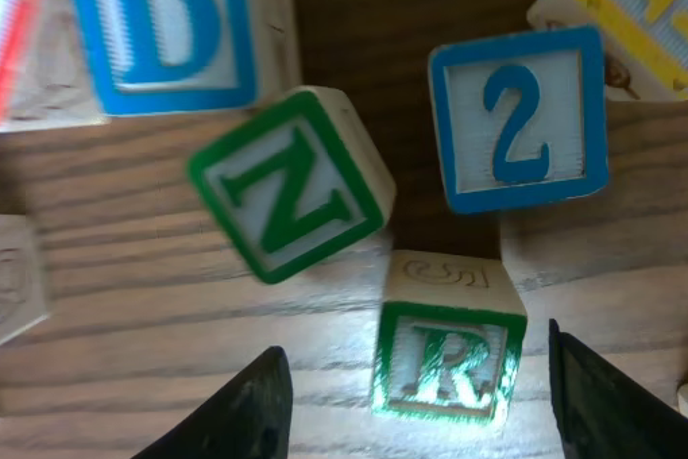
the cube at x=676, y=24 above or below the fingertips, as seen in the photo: Above.
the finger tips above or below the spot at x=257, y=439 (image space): Above.
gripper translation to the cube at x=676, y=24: Right: 4.5 cm, up: 7.1 cm, forward: 0.8 cm.
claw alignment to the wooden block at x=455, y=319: Right: 0.9 cm, up: 1.7 cm.
